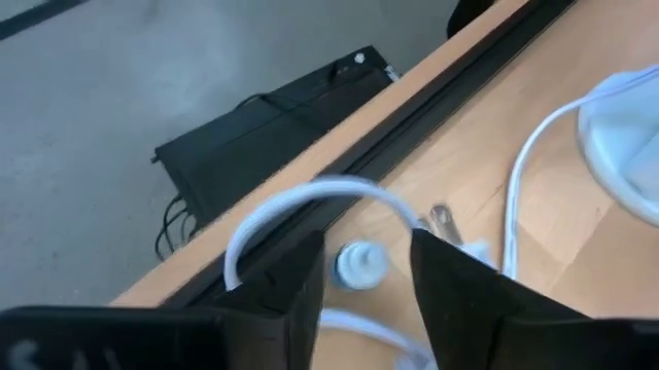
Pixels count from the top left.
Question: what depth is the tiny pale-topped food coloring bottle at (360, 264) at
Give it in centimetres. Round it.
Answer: Roughly 15 cm.

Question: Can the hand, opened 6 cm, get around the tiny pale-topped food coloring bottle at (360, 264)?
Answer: Yes.

